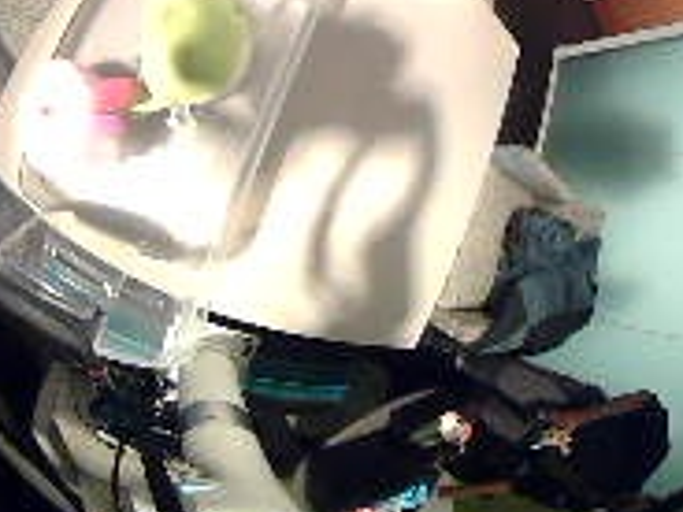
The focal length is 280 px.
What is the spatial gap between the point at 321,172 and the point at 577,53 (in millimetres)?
3077

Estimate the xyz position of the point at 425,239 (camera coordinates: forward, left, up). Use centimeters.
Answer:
(54.9, -16.1, 2.6)

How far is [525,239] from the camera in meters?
1.157

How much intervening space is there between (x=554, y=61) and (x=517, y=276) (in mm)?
2477

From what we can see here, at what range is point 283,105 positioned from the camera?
345 millimetres

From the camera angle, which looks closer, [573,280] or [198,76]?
[198,76]

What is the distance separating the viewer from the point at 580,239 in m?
1.157

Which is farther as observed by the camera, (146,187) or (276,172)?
(276,172)

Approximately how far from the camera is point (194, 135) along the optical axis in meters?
0.255

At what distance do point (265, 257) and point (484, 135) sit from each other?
1.708 feet

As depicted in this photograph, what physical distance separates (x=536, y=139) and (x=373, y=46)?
247.4 centimetres

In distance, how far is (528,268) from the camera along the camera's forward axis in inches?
47.56

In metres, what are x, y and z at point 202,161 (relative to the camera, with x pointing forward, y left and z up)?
(0.255, 0.140, 0.081)

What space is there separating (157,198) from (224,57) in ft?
0.555

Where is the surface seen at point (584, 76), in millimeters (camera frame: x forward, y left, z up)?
(1582, -2269, 1366)

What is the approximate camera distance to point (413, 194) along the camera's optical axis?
0.500 meters

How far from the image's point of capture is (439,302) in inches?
44.43

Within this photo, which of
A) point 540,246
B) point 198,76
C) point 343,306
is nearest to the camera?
point 198,76

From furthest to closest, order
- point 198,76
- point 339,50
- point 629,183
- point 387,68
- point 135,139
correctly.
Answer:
point 629,183
point 387,68
point 339,50
point 135,139
point 198,76

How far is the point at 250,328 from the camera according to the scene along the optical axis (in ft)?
1.690

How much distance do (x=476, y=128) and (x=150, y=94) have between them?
1.971 ft

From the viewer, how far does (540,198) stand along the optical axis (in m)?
1.287

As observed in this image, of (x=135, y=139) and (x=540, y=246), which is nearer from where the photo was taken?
(x=135, y=139)
